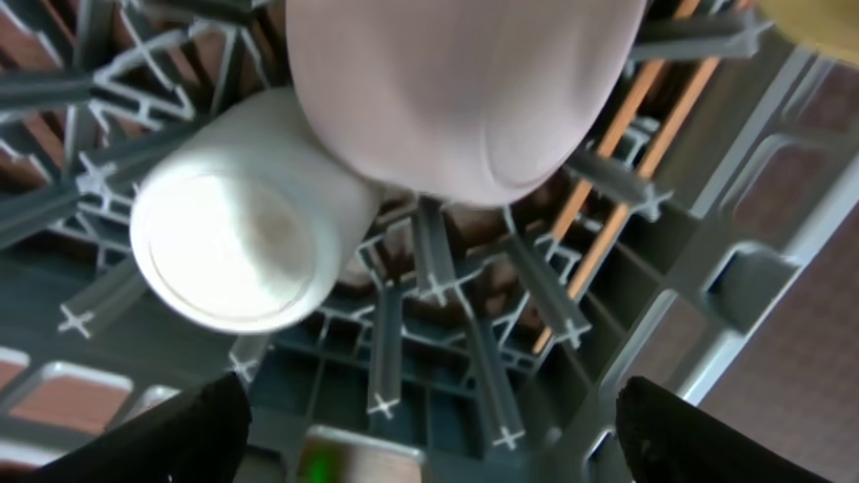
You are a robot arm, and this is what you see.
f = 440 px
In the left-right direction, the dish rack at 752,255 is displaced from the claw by 11.8cm right.
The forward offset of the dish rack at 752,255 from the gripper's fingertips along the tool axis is 7.0cm.
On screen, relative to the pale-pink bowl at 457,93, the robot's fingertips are lower.
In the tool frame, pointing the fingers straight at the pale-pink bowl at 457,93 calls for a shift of 0.6cm right and 5.9cm up.
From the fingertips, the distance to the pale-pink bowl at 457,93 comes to 6.7cm.
